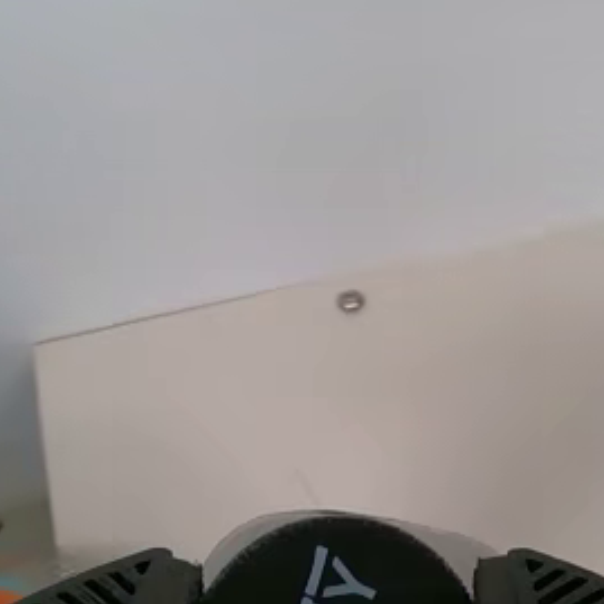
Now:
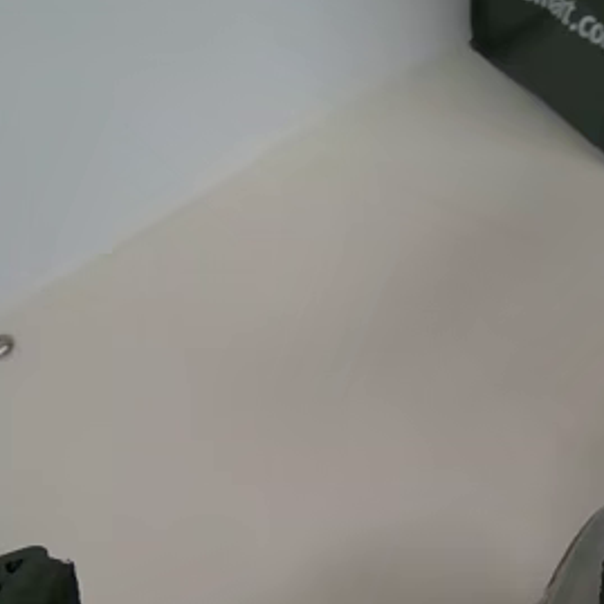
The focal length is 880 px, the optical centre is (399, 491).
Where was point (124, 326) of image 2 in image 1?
[469, 325]
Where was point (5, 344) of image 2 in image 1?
[356, 301]
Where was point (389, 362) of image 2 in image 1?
out of view
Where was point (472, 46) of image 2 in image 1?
out of view
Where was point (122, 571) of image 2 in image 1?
hidden
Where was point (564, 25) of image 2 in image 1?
out of view
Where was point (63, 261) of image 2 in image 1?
[432, 244]
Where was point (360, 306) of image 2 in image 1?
out of view
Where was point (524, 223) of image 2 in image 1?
out of view
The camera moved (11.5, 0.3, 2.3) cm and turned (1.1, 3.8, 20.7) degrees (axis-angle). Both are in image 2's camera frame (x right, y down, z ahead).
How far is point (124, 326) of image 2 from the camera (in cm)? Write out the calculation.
In image 1: (469, 325)
Lens distortion: small
With the camera's turn undone = (469, 325) rotated by (-1.1, -3.8, -20.7) degrees = (352, 339)
Disparity in x = 352 - 124 = 228 px
Pixels from centre = 352 - 399 = -47 px
Depth = (focal length * move right - pixels from centre * move ahead) / disparity = (880 * 11.5 - (-47) * 2.3) / 228 = (10120 - (-108.1)) / 228 = 10228.1 / 228 = 44.9 cm
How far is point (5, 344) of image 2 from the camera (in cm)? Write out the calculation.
In image 1: (356, 301)
Lens distortion: small
With the camera's turn undone = (356, 301) rotated by (-1.1, -3.8, -20.7) degrees = (237, 355)
Disparity in x = 237 - 5 = 232 px
Pixels from centre = 237 - 399 = -162 px
Depth = (focal length * move right - pixels from centre * move ahead) / disparity = (880 * 11.5 - (-162) * 2.3) / 232 = (10120 - (-372.6)) / 232 = 10492.6 / 232 = 45.2 cm
